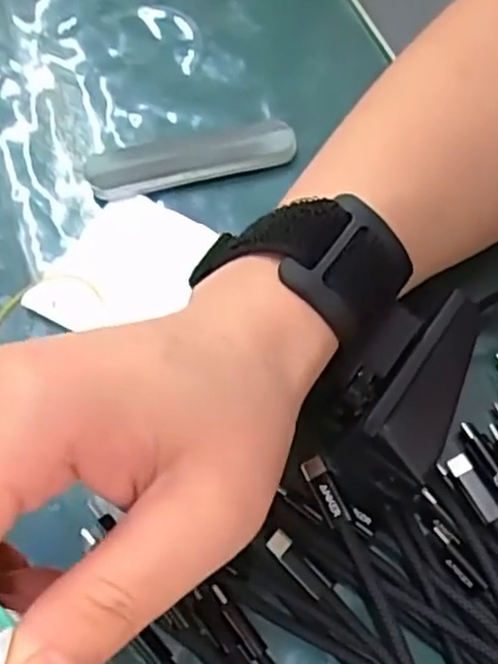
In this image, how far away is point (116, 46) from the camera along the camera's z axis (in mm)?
346

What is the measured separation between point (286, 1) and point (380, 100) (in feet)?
0.439

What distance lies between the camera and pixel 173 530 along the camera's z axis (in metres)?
0.136

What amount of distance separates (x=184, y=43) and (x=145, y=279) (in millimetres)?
125

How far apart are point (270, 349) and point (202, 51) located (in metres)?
0.214

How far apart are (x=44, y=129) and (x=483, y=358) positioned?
8.14 inches

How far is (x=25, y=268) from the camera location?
0.952ft

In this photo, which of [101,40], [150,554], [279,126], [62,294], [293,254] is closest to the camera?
[150,554]

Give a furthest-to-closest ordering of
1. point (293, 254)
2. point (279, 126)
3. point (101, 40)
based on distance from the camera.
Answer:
point (101, 40)
point (279, 126)
point (293, 254)

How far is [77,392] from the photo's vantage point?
135 mm

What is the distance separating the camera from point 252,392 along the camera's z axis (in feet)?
0.523

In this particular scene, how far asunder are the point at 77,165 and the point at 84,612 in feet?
0.708

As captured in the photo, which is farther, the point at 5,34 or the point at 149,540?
the point at 5,34

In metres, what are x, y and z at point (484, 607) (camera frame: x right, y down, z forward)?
(0.078, 0.091, 0.211)

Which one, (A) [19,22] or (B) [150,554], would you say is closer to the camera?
(B) [150,554]

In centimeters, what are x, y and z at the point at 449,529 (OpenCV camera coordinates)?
(6.7, 6.6, 22.0)

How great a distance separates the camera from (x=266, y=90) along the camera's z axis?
32.9cm

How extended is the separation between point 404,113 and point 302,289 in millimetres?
94

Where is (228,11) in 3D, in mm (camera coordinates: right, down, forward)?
(-7, -144, 355)

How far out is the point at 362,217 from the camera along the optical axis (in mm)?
197

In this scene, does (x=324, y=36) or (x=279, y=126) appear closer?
(x=279, y=126)

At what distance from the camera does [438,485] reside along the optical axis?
0.738 ft

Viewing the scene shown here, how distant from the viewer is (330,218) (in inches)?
7.52
